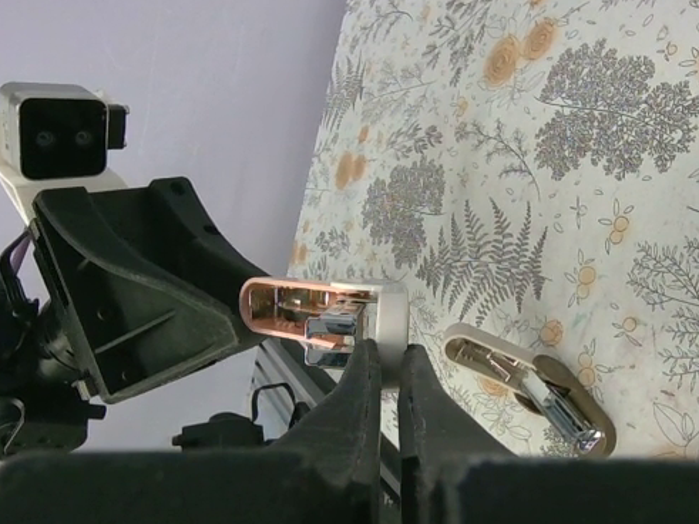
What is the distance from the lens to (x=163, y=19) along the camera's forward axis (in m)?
0.728

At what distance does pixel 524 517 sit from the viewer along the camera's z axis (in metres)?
0.030

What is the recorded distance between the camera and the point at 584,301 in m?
0.324

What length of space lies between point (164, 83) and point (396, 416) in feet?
2.430

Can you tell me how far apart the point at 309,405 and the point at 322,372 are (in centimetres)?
4.1

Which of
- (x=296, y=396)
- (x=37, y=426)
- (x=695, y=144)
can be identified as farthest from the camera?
(x=296, y=396)

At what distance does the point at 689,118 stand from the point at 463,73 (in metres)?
0.230

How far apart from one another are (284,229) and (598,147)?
0.567 meters

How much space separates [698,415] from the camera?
0.251 m

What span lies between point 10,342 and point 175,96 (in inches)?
20.19

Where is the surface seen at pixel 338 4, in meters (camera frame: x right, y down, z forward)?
(-0.015, -0.363, 0.804)

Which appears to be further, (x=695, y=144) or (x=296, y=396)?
(x=296, y=396)

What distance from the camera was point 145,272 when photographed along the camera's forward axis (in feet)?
0.779

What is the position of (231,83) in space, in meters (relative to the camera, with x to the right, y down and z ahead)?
(-0.157, -0.240, 0.774)

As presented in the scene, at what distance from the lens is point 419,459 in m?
0.072

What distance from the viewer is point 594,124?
33.9 centimetres

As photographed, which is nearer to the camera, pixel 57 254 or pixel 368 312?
pixel 368 312

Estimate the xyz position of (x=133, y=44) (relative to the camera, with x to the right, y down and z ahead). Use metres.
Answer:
(-0.266, -0.268, 0.721)

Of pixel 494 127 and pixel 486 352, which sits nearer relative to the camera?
pixel 486 352

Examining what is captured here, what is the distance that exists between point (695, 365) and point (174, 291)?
0.243m

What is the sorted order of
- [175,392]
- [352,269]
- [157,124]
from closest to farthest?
[352,269]
[157,124]
[175,392]

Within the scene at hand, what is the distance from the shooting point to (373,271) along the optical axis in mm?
572

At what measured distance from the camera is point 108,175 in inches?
12.43
